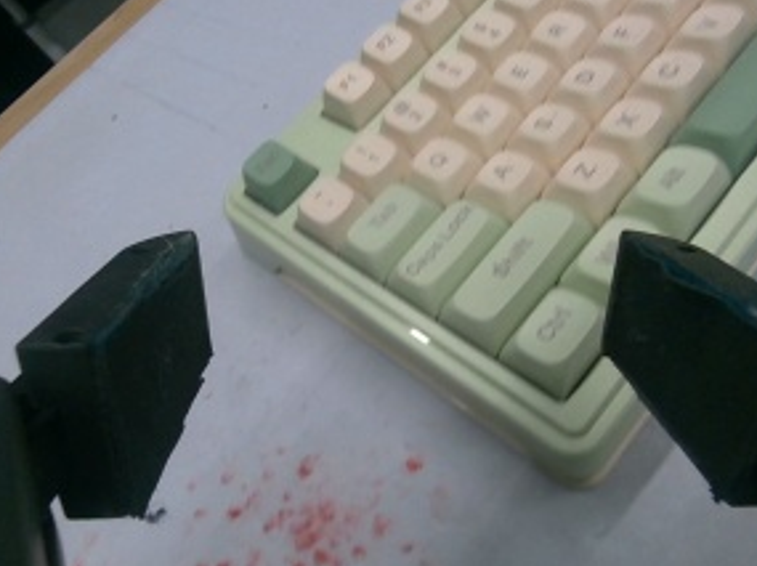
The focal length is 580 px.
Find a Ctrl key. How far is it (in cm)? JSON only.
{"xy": [551, 352], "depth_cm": 12.5}
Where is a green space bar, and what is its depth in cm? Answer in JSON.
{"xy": [731, 126], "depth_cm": 13.7}
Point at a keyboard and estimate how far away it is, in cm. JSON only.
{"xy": [543, 118], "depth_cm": 15.8}
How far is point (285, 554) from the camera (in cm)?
15.3
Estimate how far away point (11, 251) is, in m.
0.283
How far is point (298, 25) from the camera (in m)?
0.293
